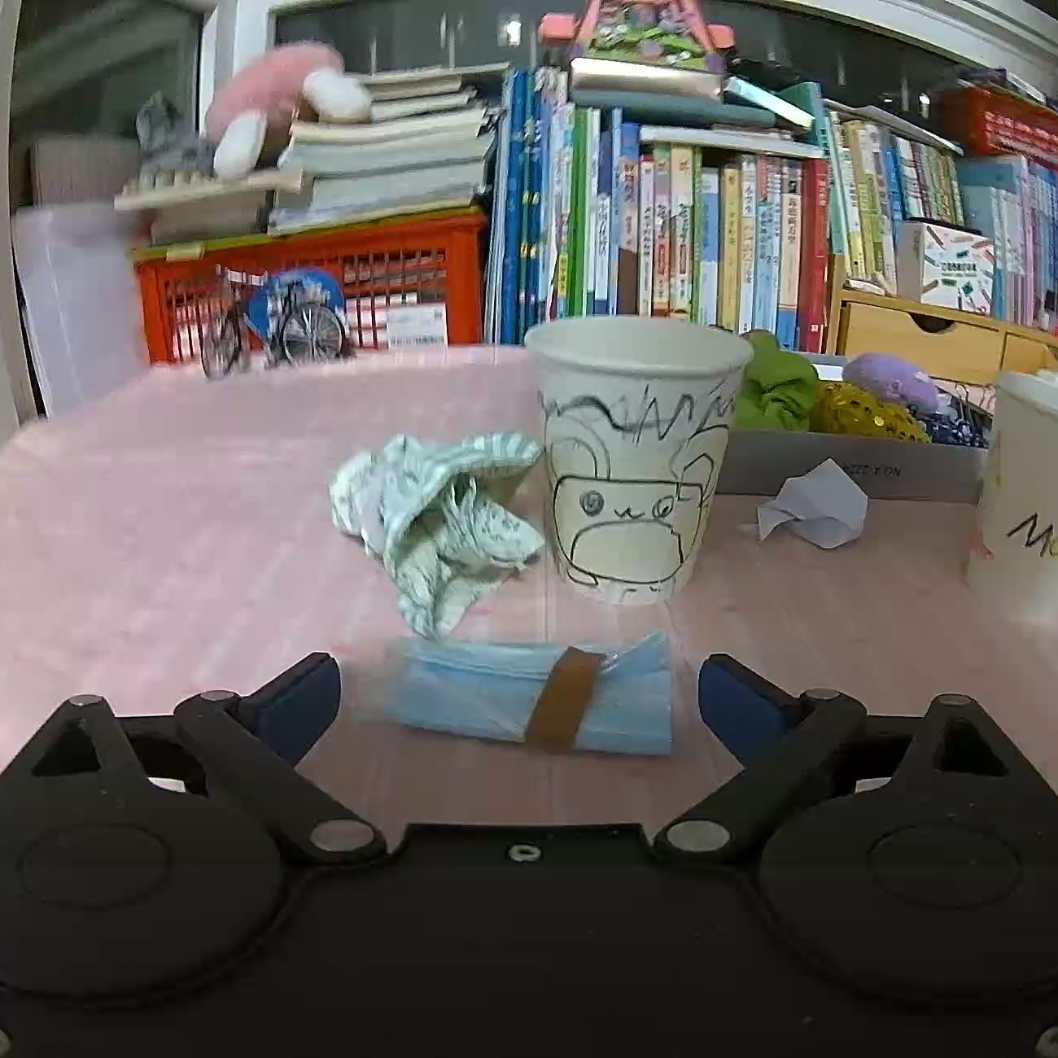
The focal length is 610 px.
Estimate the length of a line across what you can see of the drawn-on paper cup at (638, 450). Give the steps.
Actual span ≈ 10.8 cm
Edges: (638, 316), (638, 604)
Span in the image = 604 - 316 = 288 px
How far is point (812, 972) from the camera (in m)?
0.037
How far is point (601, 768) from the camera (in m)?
0.147
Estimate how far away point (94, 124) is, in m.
0.423
